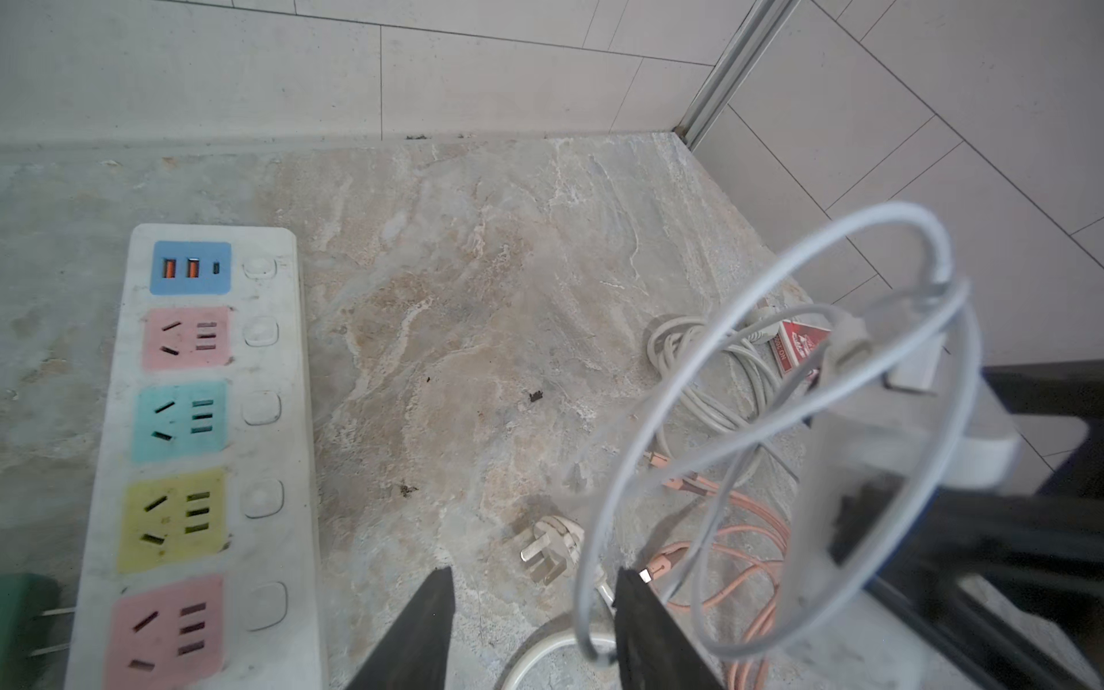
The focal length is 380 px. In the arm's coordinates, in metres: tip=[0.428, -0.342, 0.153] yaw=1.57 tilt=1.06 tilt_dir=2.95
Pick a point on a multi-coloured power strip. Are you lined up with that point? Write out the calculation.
Multi-coloured power strip: at (197, 600)
Going straight down, the gripper lands at: (443, 612)
Offset right in the picture ≈ -0.103 m
Offset up in the picture ≈ 0.003 m
Picture right, in the arm's axes = (cos(yaw), sin(yaw)) = (cos(1.57), sin(1.57)) = (0.001, 1.000)
Picture up, in the arm's axes = (-sin(yaw), cos(yaw)) = (-1.000, 0.001)
Move = offset right * picture right + offset up * picture up = -0.103 * (0.001, 1.000) + 0.003 * (-1.000, 0.001) = (-0.003, -0.103) m
Target = tip + move = (0.428, -0.342) + (-0.003, -0.103) = (0.425, -0.445) m
Length of the move = sqrt((-0.003)^2 + (-0.103)^2) = 0.103 m
Lined up (within 0.02 m)? 0.103 >= 0.02, so no
